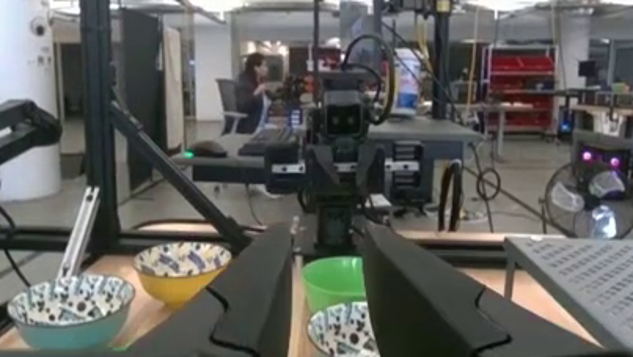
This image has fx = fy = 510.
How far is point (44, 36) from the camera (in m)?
3.47
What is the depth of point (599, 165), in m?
3.15
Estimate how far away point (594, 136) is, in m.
3.25
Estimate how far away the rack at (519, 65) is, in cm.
445.8
